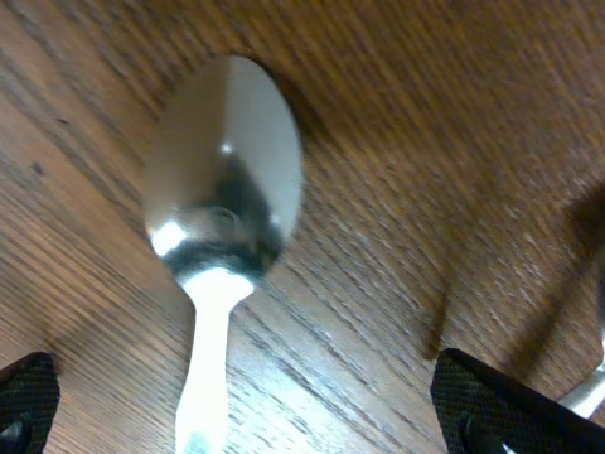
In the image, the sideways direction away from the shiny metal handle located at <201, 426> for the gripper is right.
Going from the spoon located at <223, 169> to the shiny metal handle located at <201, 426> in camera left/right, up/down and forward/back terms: 1 cm to the left, 6 cm down and 3 cm forward.
